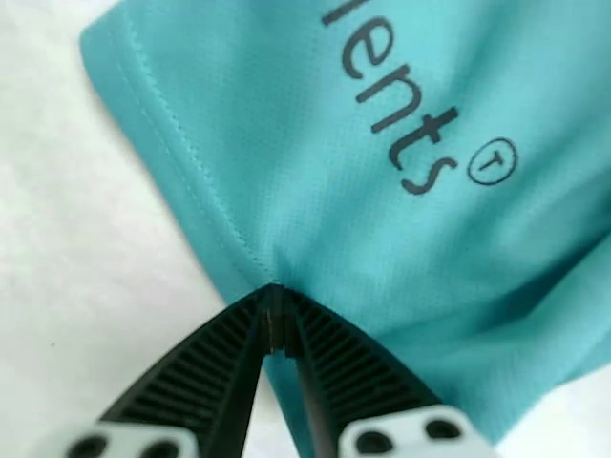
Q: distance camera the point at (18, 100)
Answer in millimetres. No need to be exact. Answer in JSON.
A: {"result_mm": 118}
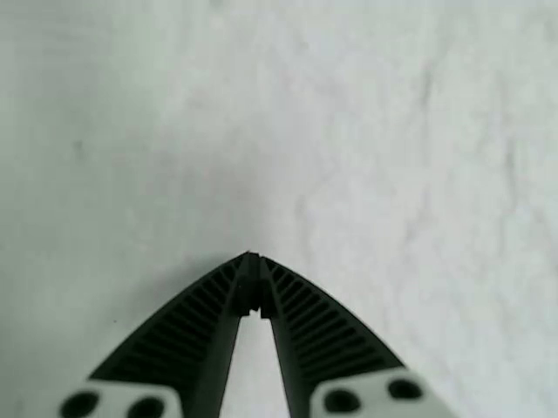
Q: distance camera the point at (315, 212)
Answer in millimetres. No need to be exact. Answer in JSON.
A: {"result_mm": 132}
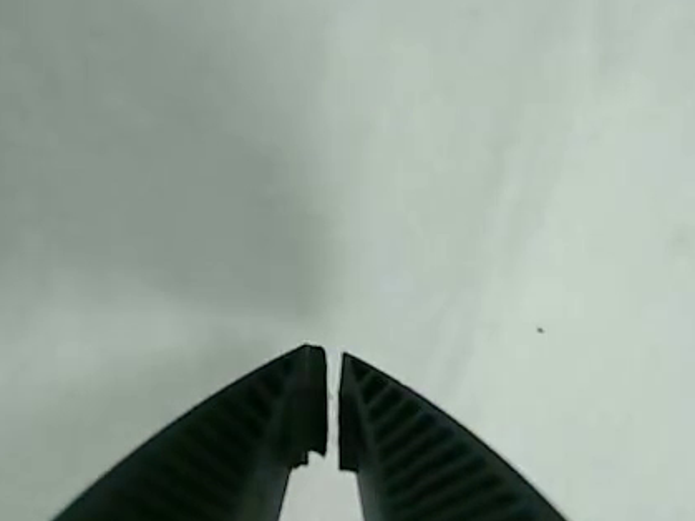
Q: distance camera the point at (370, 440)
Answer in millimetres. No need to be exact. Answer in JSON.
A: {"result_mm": 102}
